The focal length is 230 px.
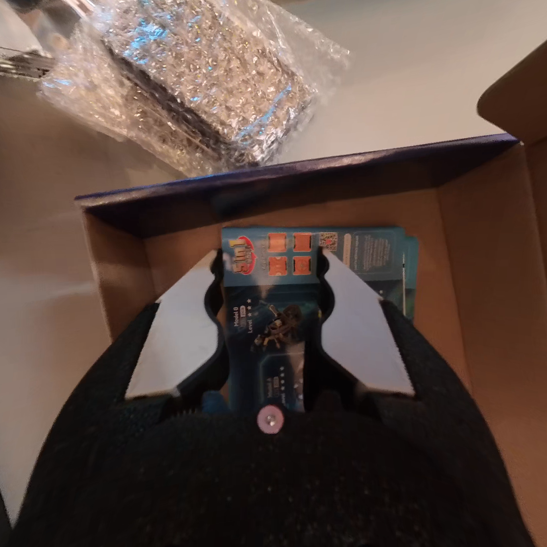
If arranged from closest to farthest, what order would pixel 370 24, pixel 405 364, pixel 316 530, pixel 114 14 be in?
pixel 316 530 → pixel 405 364 → pixel 114 14 → pixel 370 24

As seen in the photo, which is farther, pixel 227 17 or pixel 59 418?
pixel 227 17

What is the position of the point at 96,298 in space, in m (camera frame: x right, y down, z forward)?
(-0.114, 0.016, 0.147)

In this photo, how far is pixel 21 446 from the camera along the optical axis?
0.467 ft

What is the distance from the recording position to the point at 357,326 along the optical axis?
0.08 meters

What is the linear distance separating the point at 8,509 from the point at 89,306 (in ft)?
0.44

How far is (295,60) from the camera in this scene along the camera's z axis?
134 mm

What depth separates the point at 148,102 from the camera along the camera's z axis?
13.1 centimetres

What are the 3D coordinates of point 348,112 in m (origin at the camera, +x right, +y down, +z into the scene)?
(0.055, -0.118, 0.169)

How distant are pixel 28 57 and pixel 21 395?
20.2 centimetres

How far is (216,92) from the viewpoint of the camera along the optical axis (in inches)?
5.01

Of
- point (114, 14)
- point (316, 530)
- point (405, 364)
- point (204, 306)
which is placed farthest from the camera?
point (114, 14)

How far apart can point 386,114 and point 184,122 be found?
0.478 feet

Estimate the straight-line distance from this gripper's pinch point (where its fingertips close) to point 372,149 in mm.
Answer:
110

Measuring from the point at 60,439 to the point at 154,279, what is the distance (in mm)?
110

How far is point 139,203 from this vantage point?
0.10 meters

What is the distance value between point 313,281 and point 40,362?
0.587 feet

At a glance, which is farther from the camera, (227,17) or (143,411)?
(227,17)

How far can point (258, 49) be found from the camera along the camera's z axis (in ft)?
0.42

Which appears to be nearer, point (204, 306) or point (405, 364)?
point (405, 364)

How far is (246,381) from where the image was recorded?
0.14 m

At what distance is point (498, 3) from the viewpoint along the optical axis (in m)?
0.18

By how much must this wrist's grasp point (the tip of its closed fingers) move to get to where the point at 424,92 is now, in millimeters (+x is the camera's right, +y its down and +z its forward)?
(117, -124, 24)

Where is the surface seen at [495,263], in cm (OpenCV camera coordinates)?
(14.6, -0.7, 15.1)

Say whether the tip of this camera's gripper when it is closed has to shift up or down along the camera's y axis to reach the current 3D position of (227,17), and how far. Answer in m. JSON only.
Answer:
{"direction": "up", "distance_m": 0.125}

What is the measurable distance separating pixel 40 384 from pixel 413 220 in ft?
0.91

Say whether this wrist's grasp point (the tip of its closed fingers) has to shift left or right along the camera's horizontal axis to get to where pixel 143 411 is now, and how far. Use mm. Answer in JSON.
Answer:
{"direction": "left", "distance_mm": 31}
